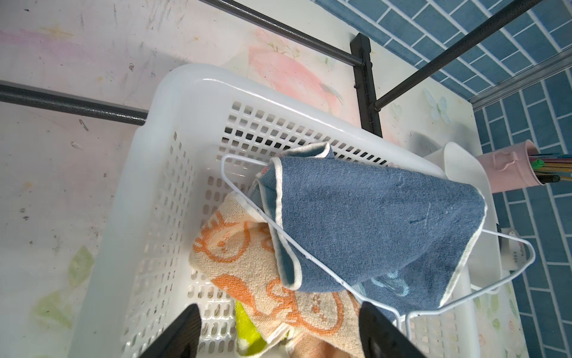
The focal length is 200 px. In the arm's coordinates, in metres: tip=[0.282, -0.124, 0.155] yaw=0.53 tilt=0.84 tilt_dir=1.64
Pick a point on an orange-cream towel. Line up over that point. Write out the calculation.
Orange-cream towel: at (241, 266)
Where the gripper would land: (239, 284)
Offset right in the picture: about 0.002 m
Offset up in the picture: about 0.012 m
Picture right, in the arm's axes = (cos(yaw), sin(yaw)) = (cos(0.53), sin(0.53)) = (0.863, 0.506)
Picture up, in the arm's axes = (-sin(yaw), cos(yaw)) = (-0.506, 0.863)
Move = offset right * picture right + offset up * picture up = 0.002 * (0.863, 0.506) + 0.012 * (-0.506, 0.863) = (-0.004, 0.011) m
Goal = tip + move = (0.282, -0.124) + (-0.004, 0.011) = (0.278, -0.113) m
Length of the move = sqrt((-0.004)^2 + 0.011^2) = 0.012 m
Lined up before the move (within 0.02 m)? 0.012 < 0.02, so yes
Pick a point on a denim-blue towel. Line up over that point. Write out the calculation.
Denim-blue towel: at (371, 217)
Where the gripper would land: (239, 284)
Offset right in the picture: about 0.128 m
Offset up in the picture: about 0.054 m
Picture right, in the arm's axes = (cos(yaw), sin(yaw)) = (cos(0.53), sin(0.53)) = (0.863, 0.506)
Picture up, in the arm's axes = (-sin(yaw), cos(yaw)) = (-0.506, 0.863)
Move = offset right * picture right + offset up * picture up = 0.128 * (0.863, 0.506) + 0.054 * (-0.506, 0.863) = (0.083, 0.111) m
Goal = tip + move = (0.282, -0.124) + (0.083, 0.111) = (0.365, -0.013) m
Length of the move = sqrt(0.083^2 + 0.111^2) = 0.139 m
Lined up before the move (within 0.02 m)? 0.139 >= 0.02, so no
